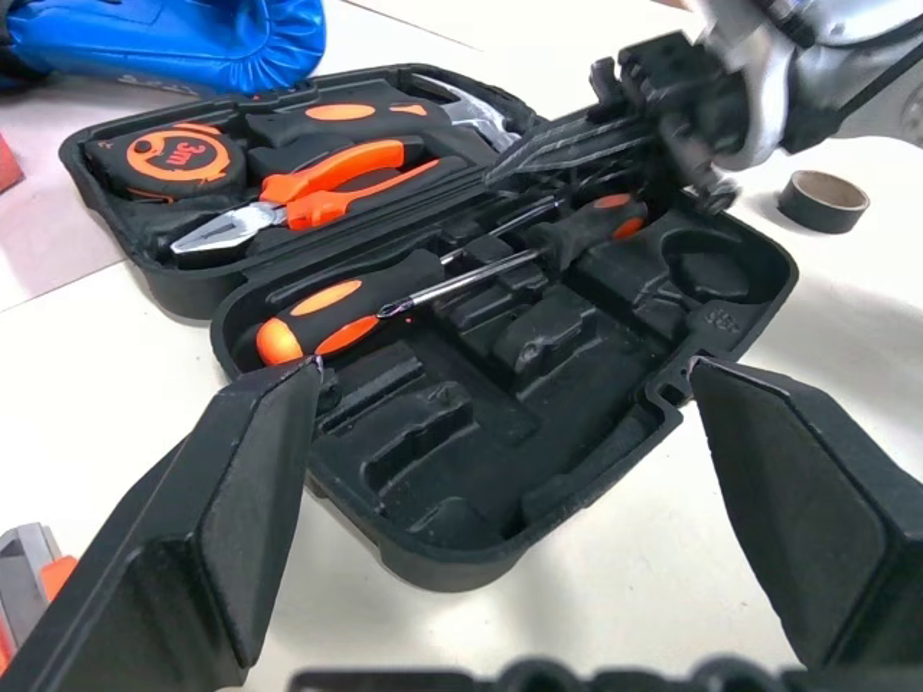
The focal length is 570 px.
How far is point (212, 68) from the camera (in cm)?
31.3
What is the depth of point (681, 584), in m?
0.168
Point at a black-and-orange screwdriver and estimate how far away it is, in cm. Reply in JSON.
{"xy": [338, 316], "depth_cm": 20.0}
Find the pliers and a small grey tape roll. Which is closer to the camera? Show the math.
Pliers: at (303, 201), depth ≈ 23.6 cm
Small grey tape roll: at (818, 201), depth ≈ 32.7 cm
Comparison: 23.6 < 32.7
Answer: pliers
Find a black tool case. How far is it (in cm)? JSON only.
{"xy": [495, 410], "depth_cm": 19.8}
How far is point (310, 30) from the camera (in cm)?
32.4
